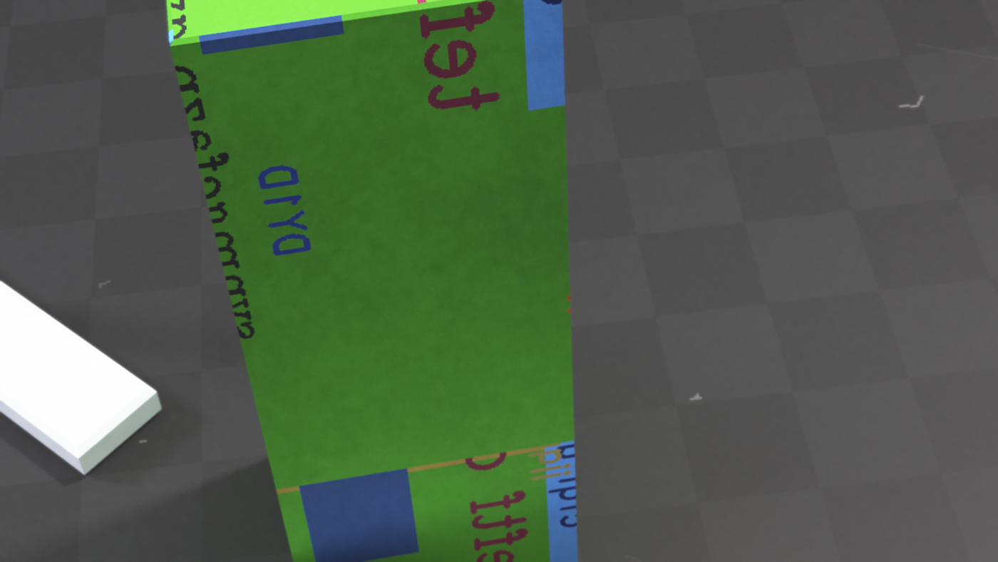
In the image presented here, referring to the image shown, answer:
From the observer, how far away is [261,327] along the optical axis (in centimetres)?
38.3

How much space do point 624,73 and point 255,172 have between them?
289mm

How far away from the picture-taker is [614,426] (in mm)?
519

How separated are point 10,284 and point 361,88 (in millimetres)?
265

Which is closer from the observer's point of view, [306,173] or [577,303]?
[306,173]

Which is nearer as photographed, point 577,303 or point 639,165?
point 577,303

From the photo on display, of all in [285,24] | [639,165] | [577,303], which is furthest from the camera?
[639,165]

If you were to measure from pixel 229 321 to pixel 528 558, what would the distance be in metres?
0.139

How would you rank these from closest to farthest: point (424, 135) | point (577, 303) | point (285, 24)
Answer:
1. point (285, 24)
2. point (424, 135)
3. point (577, 303)

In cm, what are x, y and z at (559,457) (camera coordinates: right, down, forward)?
(1.5, 4.2, 43.4)

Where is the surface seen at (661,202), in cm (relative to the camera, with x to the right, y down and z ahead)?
(5.2, -2.5, 57.8)

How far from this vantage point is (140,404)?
0.520 metres

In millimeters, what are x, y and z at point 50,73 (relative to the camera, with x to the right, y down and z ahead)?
(-157, -73, 634)

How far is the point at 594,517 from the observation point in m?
0.499

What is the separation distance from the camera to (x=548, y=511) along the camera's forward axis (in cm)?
45.0

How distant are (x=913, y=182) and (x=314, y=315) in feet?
0.863

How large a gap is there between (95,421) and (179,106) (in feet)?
0.474

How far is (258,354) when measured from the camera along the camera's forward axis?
38.9 centimetres

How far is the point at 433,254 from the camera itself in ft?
1.230

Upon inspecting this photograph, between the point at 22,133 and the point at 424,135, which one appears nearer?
the point at 424,135

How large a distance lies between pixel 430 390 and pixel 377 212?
5.9 centimetres

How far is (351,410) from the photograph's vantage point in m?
0.408

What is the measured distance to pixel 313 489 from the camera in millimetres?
427
